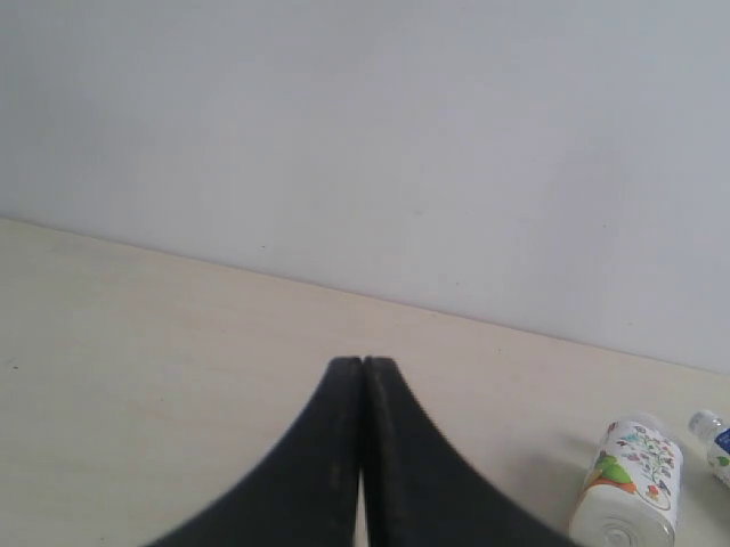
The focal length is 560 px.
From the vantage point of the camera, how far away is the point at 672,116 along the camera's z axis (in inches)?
24.51

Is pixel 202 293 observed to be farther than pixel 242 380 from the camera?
Yes

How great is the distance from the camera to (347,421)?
0.088 metres

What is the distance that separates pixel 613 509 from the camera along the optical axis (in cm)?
38.6

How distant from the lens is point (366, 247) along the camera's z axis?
67.9cm

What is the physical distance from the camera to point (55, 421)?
390 millimetres

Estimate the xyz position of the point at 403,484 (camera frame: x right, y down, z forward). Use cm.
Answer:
(0.5, 3.0, 7.1)

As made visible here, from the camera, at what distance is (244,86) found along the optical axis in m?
0.591

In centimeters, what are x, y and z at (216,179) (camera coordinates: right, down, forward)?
(-16.6, -7.8, 63.5)

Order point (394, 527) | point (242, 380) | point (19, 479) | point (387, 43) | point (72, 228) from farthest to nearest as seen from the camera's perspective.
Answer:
point (72, 228), point (387, 43), point (242, 380), point (19, 479), point (394, 527)

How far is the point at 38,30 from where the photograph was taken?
0.563 meters

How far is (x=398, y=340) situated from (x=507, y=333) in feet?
0.569

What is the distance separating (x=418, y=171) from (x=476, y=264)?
14.4 centimetres

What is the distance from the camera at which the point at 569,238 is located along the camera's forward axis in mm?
683

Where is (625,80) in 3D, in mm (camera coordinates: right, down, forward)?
(279, -179, 603)

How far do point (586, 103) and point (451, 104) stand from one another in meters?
0.147

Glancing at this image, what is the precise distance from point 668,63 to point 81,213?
0.665 meters

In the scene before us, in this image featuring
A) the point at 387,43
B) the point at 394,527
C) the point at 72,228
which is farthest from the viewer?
the point at 72,228

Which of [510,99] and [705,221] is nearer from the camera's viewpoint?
[510,99]

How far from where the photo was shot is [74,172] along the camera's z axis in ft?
2.061

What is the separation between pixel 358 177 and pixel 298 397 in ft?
0.875

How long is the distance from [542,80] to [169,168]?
1.367ft

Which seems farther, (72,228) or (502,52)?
(72,228)
